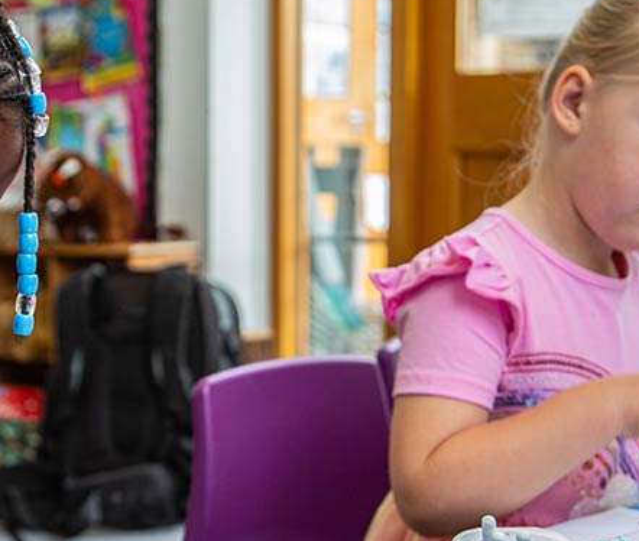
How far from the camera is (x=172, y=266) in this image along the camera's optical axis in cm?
346

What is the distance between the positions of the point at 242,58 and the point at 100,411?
1091mm

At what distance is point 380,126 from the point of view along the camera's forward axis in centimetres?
365

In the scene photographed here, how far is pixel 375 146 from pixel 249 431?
2.32 meters

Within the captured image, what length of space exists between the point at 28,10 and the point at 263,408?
2.96 metres

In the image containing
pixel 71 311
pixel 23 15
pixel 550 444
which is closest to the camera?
pixel 550 444

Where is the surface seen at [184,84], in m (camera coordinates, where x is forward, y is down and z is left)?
(3.90, -0.51, 0.37)

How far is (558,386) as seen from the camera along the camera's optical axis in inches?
52.8

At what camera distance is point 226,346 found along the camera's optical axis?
336cm

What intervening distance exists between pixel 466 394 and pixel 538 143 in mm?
337

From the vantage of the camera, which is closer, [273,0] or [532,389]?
[532,389]

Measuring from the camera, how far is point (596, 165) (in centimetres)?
132

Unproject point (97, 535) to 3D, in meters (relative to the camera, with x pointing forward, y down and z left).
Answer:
(3.15, 0.60, 0.50)

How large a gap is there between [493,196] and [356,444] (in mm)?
822

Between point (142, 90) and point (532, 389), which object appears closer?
point (532, 389)

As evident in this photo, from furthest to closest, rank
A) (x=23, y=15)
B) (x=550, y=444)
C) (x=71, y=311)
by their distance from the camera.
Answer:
(x=23, y=15), (x=71, y=311), (x=550, y=444)

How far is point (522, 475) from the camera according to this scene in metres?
1.14

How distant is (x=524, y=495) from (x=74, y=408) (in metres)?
2.36

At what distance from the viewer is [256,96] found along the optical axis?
3.90 metres

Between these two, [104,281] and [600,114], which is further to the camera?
[104,281]

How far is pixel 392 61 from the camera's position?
344 centimetres

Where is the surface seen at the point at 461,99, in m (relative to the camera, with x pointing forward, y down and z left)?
(3.37, -0.40, -0.33)

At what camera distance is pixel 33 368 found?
4.04m
